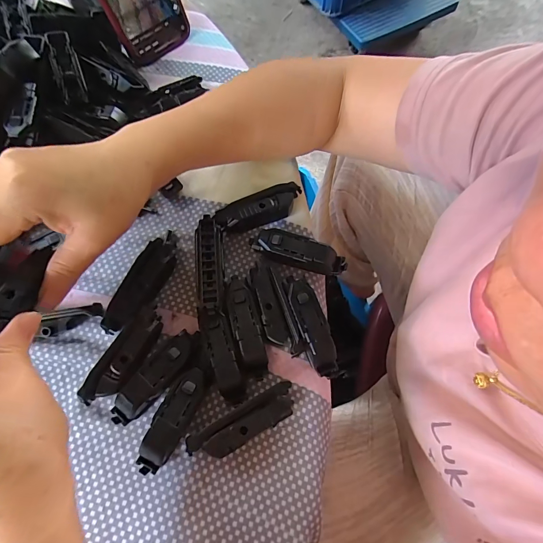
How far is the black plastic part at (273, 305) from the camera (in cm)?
26.0
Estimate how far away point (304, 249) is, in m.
0.263
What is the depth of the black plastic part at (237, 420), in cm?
23.2
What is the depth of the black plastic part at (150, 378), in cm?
24.2
